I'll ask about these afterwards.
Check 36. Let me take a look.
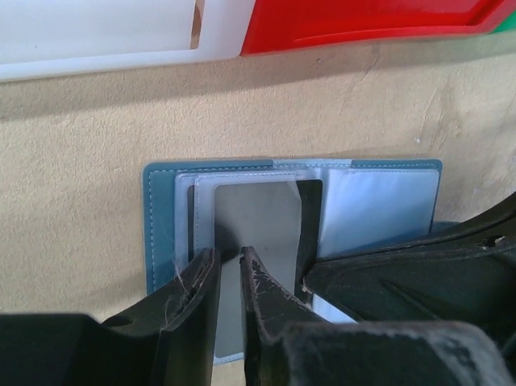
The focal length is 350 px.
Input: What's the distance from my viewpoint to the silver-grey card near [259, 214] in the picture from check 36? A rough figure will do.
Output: 159 mm
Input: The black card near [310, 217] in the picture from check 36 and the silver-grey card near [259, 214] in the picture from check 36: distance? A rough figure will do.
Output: 28 mm
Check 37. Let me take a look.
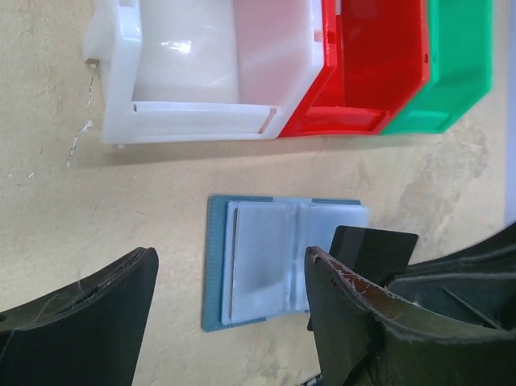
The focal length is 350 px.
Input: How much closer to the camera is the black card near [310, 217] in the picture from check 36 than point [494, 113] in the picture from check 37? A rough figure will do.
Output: 380 mm
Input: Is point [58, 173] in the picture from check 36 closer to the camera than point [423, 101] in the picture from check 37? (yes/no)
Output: yes
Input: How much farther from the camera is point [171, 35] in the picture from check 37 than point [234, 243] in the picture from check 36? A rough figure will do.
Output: 74 mm
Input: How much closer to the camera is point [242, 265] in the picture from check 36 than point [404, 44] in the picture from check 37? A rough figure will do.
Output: 170 mm
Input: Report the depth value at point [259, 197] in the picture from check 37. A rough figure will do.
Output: 284 mm
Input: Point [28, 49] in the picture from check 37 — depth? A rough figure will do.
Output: 185 mm
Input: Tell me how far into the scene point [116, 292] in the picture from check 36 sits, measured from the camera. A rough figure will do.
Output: 148 mm
